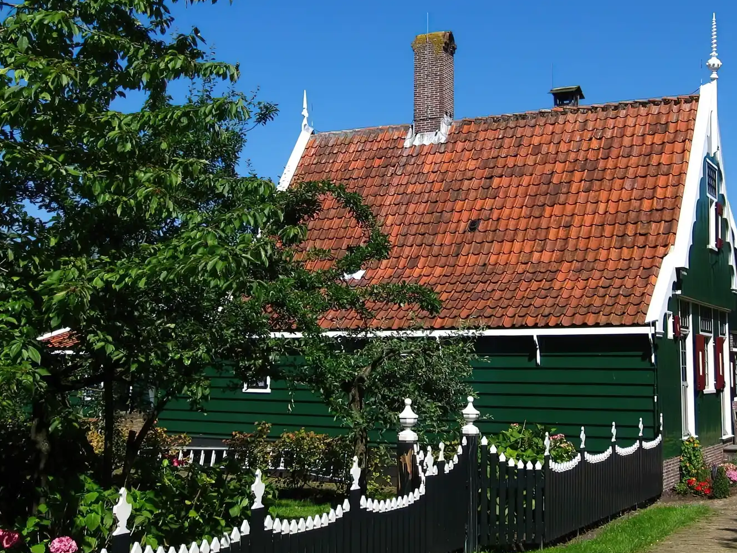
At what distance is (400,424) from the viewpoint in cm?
1265

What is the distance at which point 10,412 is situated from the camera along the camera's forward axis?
1623 centimetres

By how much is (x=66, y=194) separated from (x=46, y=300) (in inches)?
67.1

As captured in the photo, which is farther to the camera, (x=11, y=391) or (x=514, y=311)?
(x=514, y=311)

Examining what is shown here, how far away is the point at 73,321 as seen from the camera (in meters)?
7.33

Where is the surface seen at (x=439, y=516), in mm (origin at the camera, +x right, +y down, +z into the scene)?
(730, 2470, 10188)

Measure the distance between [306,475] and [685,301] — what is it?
26.3 feet

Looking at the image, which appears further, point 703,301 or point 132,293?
point 703,301

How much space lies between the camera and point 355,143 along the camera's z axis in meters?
22.5

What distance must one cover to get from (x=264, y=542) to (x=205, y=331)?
214 centimetres

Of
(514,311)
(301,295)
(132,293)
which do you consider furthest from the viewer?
(514,311)

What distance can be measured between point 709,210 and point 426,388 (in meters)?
9.71

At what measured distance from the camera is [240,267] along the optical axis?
22.9 feet

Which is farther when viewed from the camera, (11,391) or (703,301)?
(703,301)

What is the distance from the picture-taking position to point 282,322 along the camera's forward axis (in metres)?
10.8

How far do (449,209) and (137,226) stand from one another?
1190cm

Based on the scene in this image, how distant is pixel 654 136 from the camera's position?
18.6 metres

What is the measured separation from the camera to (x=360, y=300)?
12212mm

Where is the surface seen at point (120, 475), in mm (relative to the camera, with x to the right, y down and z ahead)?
(-2715, 2177, 10957)

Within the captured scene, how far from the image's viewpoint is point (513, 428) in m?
13.6

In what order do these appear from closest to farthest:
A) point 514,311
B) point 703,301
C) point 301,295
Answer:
point 301,295 < point 514,311 < point 703,301

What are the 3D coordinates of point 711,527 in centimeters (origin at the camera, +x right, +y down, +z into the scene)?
(473, 347, 1352)

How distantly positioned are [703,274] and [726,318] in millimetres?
3158
